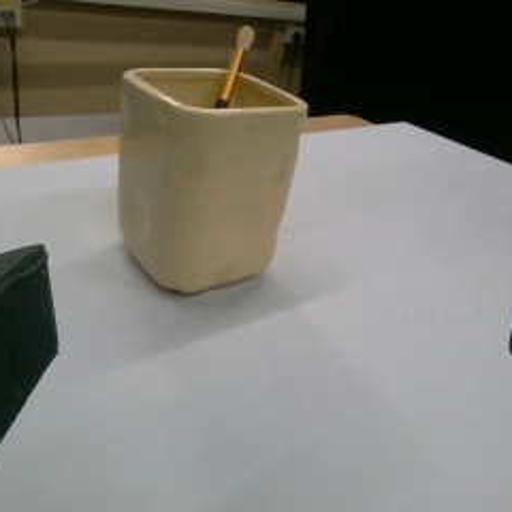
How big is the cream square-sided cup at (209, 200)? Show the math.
Physical span ≈ 13.7 cm
Edges: (206, 288), (215, 68)
Apparent span = sqrt((215 - 206)^2 + (288 - 68)^2) = 220 px
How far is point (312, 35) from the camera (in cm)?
152.7
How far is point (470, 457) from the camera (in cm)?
20.9
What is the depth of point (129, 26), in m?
1.543
